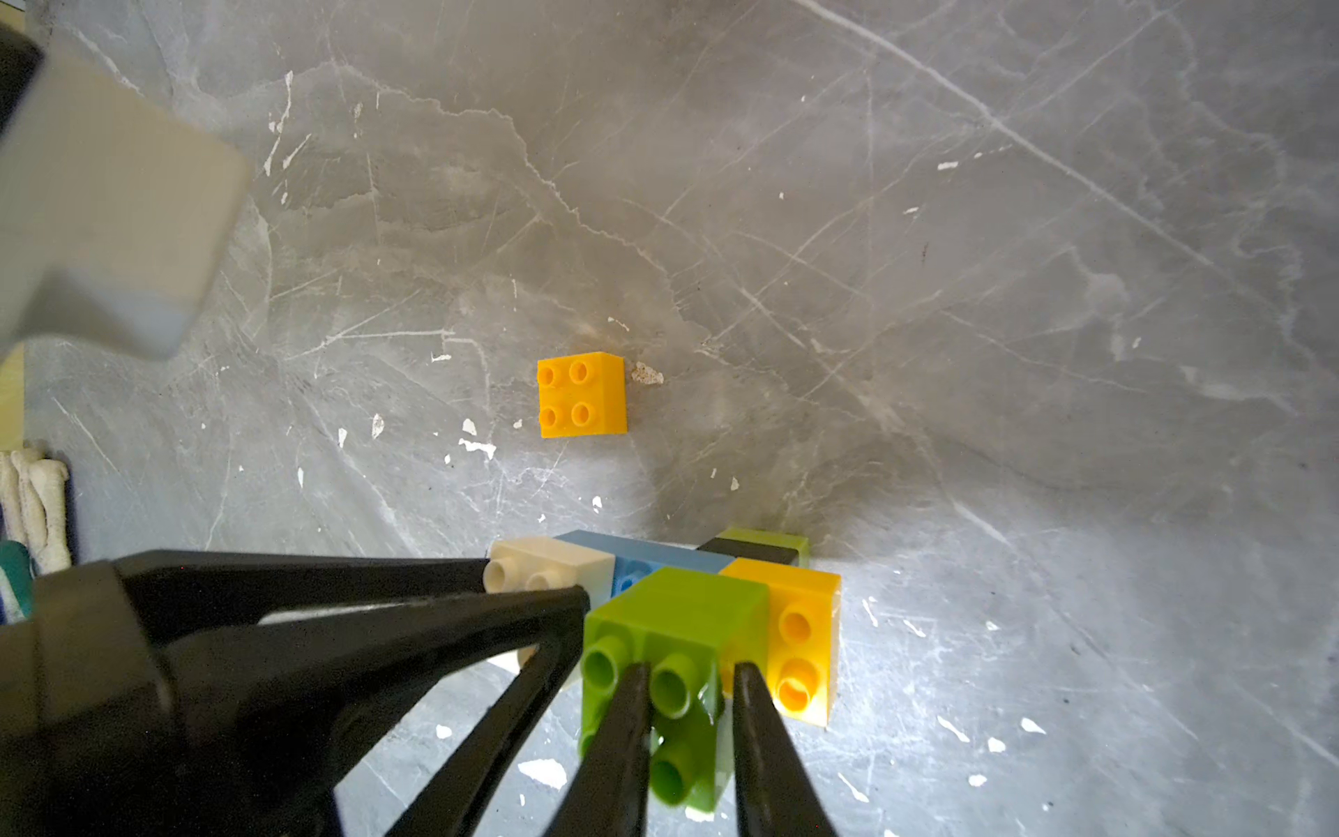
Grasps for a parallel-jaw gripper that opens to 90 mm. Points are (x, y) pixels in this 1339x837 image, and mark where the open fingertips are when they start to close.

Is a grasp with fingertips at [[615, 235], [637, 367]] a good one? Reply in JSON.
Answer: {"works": false, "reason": "slips"}

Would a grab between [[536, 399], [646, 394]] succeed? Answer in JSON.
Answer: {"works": true}

